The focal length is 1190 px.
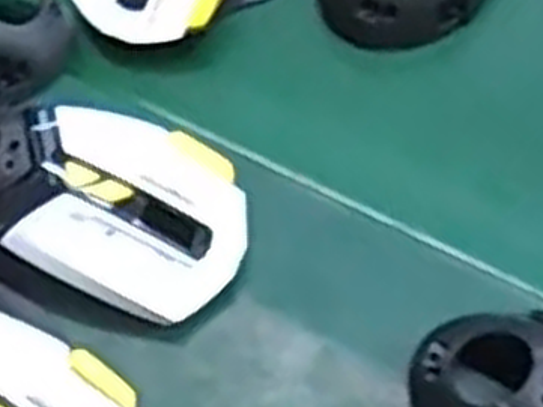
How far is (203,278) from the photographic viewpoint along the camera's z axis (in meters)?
0.405

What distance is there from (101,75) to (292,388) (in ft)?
0.480

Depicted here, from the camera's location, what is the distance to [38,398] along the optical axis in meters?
0.371

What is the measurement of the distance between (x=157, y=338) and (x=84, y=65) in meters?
0.119

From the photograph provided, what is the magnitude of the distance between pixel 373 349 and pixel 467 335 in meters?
0.035

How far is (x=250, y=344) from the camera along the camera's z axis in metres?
0.412

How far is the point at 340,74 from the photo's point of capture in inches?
19.12

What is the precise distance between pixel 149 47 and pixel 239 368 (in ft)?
0.442

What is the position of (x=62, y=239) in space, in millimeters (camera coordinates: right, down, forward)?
(-70, 12, 399)

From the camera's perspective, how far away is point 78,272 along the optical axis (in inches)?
15.75

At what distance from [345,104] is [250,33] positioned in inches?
1.87

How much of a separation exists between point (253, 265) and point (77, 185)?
7.0 centimetres

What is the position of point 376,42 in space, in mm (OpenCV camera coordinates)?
(42, -64, 483)

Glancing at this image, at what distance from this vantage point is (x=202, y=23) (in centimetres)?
45.7

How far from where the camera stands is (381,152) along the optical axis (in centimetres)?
47.9

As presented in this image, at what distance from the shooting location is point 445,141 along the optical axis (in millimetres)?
483

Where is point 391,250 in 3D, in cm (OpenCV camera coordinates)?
(4.3, 1.7, 43.7)

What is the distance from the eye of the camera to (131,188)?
40.2 centimetres
